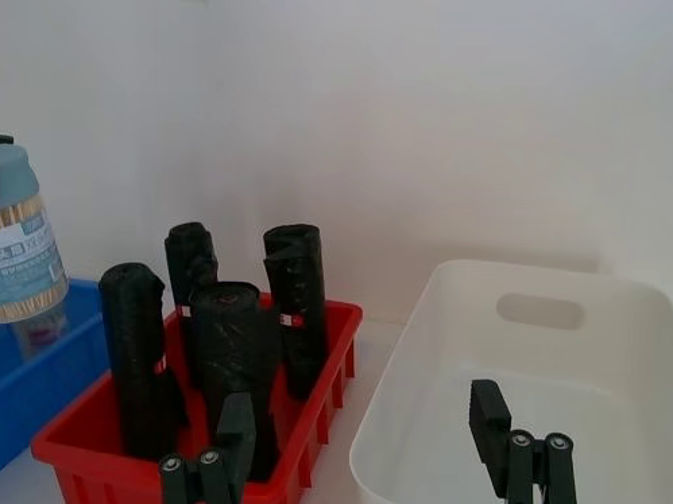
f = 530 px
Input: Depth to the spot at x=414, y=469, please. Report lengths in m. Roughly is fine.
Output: The camera is 0.42 m from the spot at x=414, y=469.
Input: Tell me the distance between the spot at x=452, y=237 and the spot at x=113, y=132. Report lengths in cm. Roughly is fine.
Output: Straight line: 41 cm.
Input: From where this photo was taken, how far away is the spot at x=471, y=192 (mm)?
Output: I'd say 533 mm.
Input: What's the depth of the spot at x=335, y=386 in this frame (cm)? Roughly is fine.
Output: Looks like 47 cm.
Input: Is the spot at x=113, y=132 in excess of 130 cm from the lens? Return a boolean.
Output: False
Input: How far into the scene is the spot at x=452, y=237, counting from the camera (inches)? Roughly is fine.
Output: The camera is 22 in from the spot at x=452, y=237.
